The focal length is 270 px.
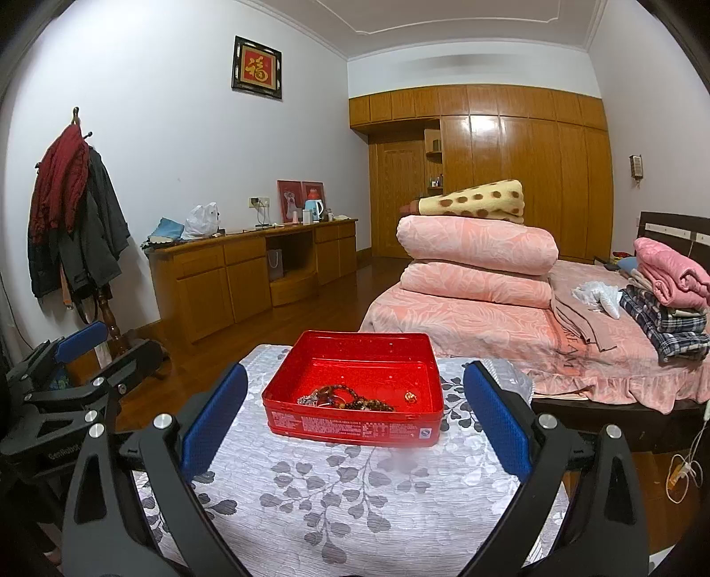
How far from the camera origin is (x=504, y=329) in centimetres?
79.1

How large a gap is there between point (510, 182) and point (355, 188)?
3163 mm

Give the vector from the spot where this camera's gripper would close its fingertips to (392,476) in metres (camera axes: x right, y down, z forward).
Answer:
(0.045, 0.193, 0.152)

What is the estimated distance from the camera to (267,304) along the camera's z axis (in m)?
2.041

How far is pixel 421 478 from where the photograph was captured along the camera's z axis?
0.273 m

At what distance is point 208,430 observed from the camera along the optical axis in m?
0.073

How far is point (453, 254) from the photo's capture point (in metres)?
0.983

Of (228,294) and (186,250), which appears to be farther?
(228,294)

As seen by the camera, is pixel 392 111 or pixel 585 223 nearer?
pixel 585 223

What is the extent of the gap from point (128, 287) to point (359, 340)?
1.803 m

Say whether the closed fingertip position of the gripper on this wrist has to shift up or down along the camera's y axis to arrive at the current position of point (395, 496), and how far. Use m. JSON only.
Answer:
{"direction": "down", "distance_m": 0.202}

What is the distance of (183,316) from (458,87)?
12.564 feet

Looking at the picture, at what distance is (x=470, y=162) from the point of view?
9.413 feet

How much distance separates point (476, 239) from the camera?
3.021 ft

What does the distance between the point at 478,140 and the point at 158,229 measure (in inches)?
134.61

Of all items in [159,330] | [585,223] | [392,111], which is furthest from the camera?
[392,111]

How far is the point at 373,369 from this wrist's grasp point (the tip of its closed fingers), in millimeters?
411

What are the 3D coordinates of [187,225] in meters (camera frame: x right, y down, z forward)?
(-1.121, -0.437, 1.527)

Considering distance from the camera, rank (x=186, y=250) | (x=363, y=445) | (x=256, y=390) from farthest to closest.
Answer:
(x=186, y=250) → (x=256, y=390) → (x=363, y=445)

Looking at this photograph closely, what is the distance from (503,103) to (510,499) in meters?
3.747

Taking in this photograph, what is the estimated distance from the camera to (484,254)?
918 mm

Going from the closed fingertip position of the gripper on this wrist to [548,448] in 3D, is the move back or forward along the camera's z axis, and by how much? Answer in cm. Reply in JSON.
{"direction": "back", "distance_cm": 7.7}

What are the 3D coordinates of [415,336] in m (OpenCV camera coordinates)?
(0.116, 0.087, 0.518)

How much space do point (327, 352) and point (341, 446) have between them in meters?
0.238

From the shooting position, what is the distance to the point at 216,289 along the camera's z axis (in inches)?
63.89

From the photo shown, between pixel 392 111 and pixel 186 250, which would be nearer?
pixel 186 250

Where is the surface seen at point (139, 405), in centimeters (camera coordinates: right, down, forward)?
(-111.7, 58.5, 98.1)
